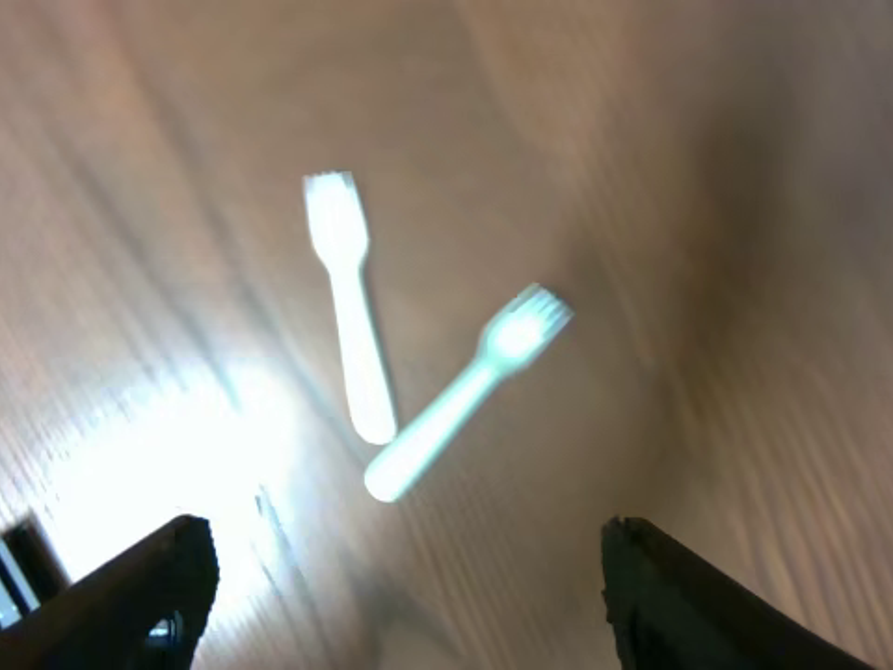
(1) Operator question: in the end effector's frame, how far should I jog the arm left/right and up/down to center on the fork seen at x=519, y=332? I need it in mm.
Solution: Right: 71 millimeters, down: 87 millimeters.
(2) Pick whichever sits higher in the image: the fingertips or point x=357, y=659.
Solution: The fingertips.
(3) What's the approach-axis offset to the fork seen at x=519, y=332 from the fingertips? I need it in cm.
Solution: 26.0 centimeters.
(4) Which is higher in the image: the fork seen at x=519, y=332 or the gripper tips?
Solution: The fork seen at x=519, y=332.
